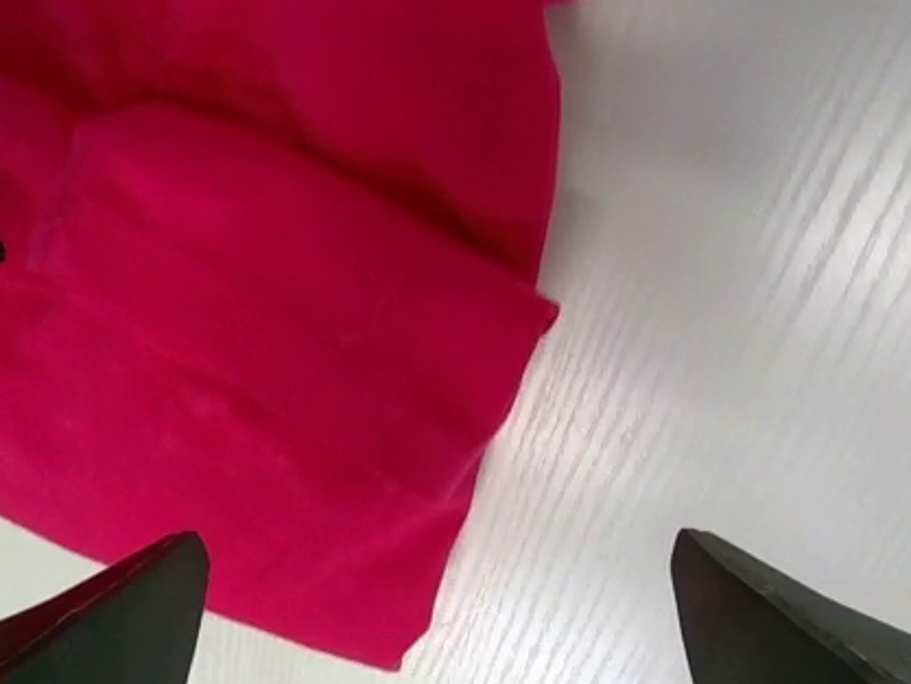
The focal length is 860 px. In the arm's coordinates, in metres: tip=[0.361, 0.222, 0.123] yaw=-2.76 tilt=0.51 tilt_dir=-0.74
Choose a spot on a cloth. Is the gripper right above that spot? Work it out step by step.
Cloth: at (254, 143)
Going straight down, the gripper lands at: (515, 391)
Gap right in the image ≈ -0.071 m
Gap up in the image ≈ 0.060 m
Image right, in the arm's axes = (cos(yaw), sin(yaw)) = (cos(-2.76), sin(-2.76)) = (-0.928, -0.372)
Image up, in the arm's axes = (-sin(yaw), cos(yaw)) = (0.372, -0.928)
Move = gap right × image right + gap up × image up = -0.071 × (-0.928, -0.372) + 0.060 × (0.372, -0.928) = (0.088, -0.029) m
New position = tip + move = (0.361, 0.222) + (0.088, -0.029) = (0.449, 0.193) m
Distance to move = √(0.088² + (-0.029)²) = 0.093 m
Lined up (within 0.02 m)? 0.093 ≥ 0.02, so no
